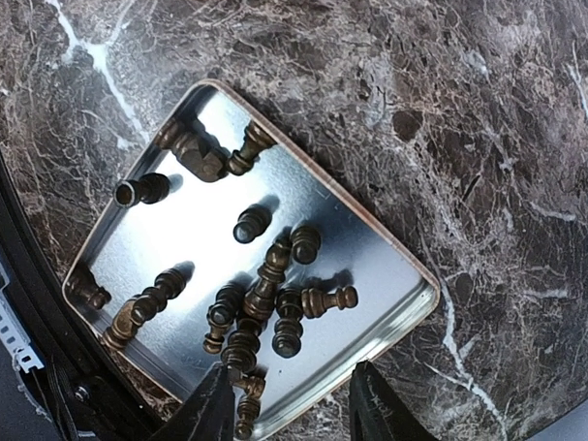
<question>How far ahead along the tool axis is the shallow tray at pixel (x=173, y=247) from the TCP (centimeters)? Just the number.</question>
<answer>8.9</answer>
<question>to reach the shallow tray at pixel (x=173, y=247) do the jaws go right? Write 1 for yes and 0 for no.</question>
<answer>0</answer>
